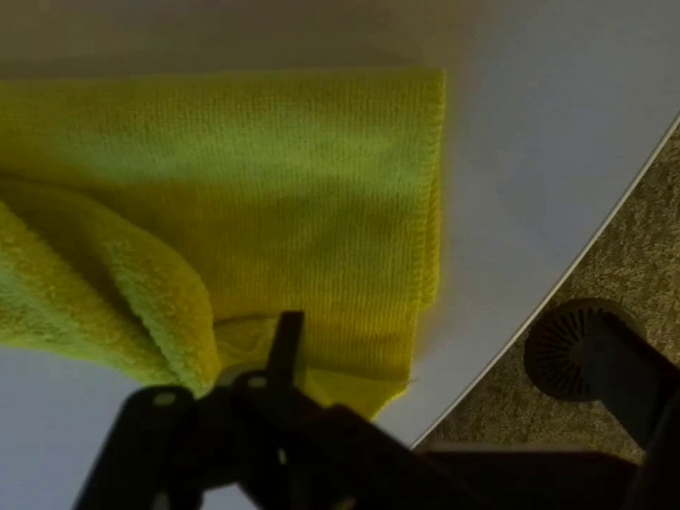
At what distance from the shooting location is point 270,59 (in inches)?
6.80

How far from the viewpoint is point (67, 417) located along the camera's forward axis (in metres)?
0.227

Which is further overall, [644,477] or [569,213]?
[569,213]

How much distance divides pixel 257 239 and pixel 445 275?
7.0cm

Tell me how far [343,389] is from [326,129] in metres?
0.099

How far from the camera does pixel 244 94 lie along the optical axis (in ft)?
0.523

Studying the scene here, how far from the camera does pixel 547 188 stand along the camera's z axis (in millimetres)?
178

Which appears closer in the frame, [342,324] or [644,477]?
[644,477]

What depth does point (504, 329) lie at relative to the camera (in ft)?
0.648

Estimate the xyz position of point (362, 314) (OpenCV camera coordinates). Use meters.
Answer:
(0.008, 0.022, 0.191)

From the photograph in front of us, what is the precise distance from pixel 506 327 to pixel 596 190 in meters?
0.059

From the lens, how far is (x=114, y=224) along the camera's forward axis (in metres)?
0.178

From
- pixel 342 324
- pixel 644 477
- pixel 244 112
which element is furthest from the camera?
pixel 342 324

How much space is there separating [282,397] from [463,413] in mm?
1074

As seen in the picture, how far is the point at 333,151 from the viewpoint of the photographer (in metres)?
0.167

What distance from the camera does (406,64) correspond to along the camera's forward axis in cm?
16.9

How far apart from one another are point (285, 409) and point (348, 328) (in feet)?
0.301

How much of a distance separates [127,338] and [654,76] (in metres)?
0.194

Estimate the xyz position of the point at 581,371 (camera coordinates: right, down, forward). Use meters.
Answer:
(0.478, 0.231, 1.021)

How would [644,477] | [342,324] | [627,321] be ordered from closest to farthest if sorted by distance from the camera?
[644,477] < [342,324] < [627,321]

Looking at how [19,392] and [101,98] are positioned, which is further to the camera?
[19,392]

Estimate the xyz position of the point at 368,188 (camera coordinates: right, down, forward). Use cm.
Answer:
(1.0, -2.2, 17.6)

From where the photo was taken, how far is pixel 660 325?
39.03 inches
